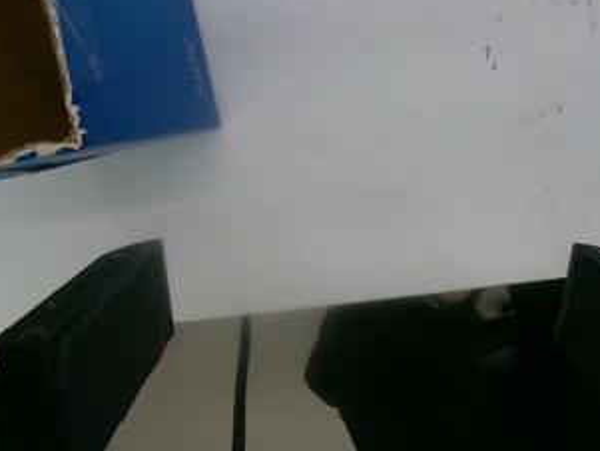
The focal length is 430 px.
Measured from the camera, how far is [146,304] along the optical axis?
88 mm

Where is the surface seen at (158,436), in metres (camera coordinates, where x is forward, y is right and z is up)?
(1.110, -0.360, -0.537)

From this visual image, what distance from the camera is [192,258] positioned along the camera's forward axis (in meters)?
0.326

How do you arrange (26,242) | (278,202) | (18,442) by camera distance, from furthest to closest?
1. (26,242)
2. (278,202)
3. (18,442)

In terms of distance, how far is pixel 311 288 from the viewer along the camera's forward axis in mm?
325

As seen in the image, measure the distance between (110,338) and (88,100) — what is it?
0.328 feet

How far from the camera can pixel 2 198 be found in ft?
1.069

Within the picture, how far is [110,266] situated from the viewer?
0.278ft

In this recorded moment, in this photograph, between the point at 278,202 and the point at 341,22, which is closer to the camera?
the point at 341,22

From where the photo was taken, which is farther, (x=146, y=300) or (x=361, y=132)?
(x=361, y=132)

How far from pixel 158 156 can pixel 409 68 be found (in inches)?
7.10

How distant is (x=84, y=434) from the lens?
0.067 meters

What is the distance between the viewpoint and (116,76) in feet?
0.544

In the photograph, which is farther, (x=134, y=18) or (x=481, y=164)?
(x=481, y=164)

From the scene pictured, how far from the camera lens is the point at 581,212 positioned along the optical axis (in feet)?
0.967

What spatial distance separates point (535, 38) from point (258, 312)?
0.268 metres

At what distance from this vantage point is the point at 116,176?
0.314m

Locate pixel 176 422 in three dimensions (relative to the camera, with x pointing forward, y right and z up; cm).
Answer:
(109.1, -30.9, -49.3)

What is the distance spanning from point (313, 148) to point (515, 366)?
414 mm

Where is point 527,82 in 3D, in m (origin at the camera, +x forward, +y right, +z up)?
(0.275, 0.148, 0.093)

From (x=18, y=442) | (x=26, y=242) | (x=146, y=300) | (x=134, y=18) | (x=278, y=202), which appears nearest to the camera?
(x=18, y=442)

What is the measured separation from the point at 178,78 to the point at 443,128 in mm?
170

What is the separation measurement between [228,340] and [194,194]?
0.756m
